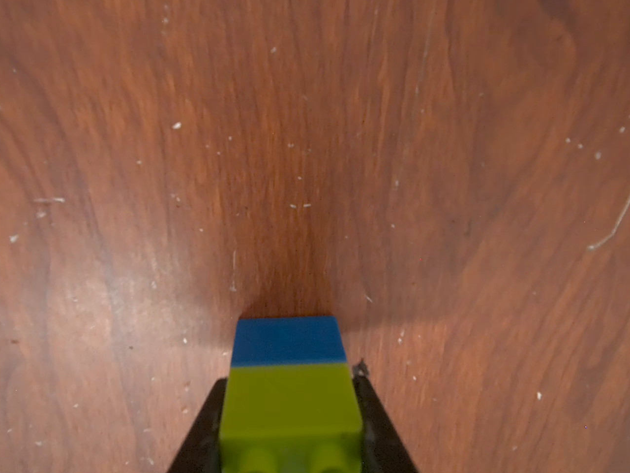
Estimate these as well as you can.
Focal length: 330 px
fingertips → the lime green square plastic brick - 2.7 centimeters
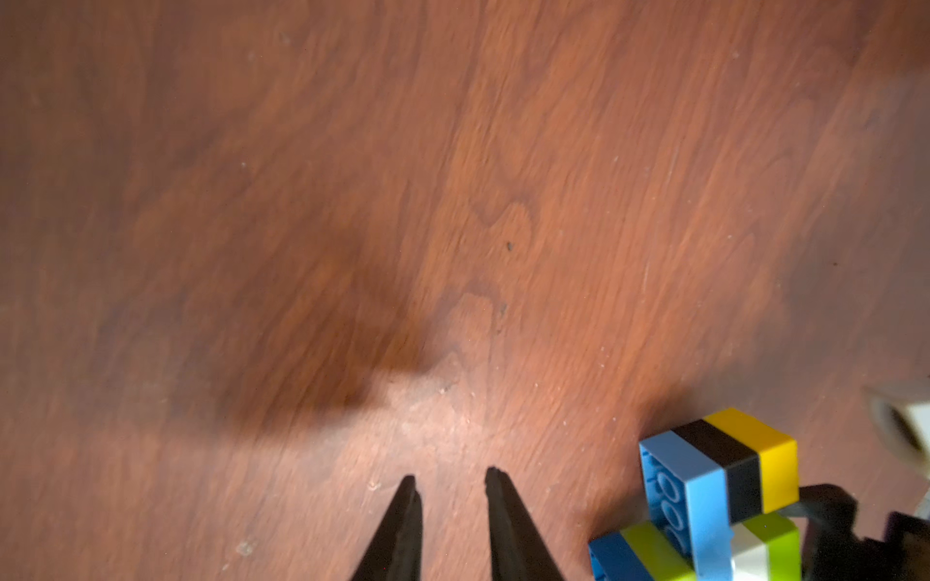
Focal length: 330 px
fingertips → the yellow brick at (x=776, y=446) - 15.3 centimeters
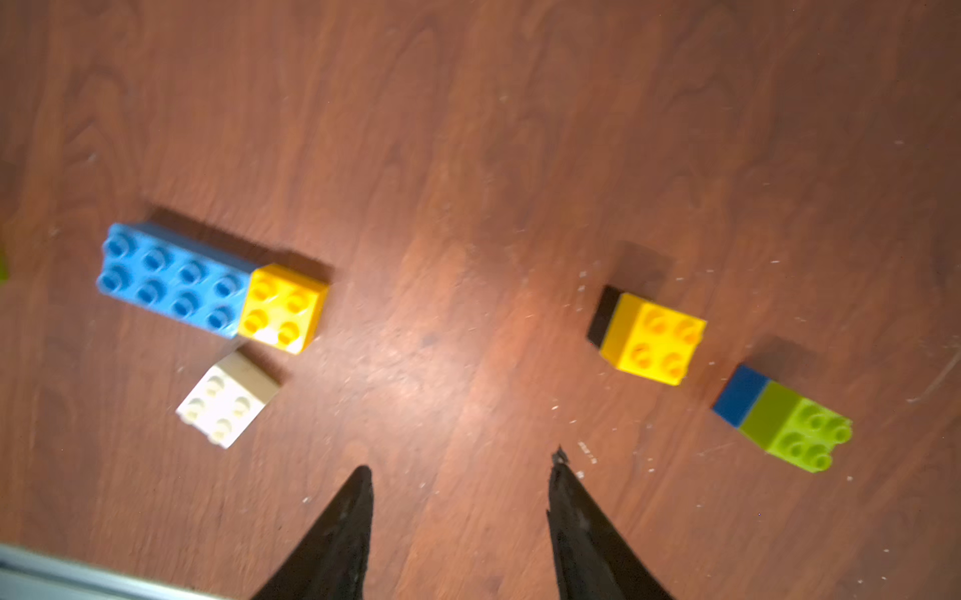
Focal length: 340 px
fingertips → the lime green lego brick at (x=789, y=423) - 17.9 centimeters
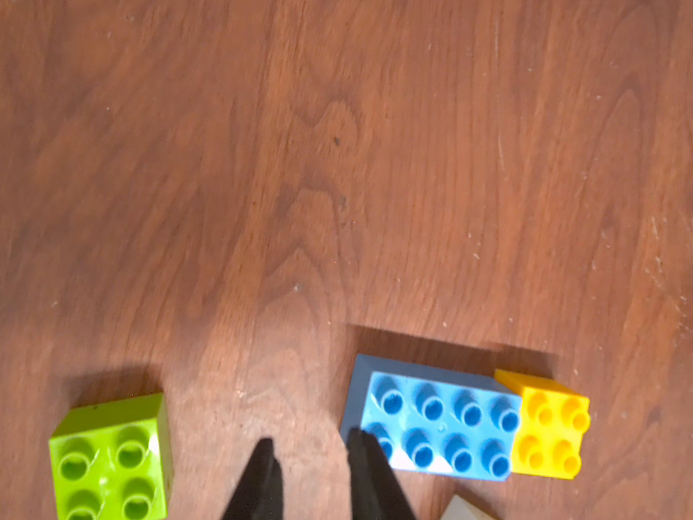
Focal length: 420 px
fingertips → the blue brick at (x=440, y=416) - 7.3 centimeters
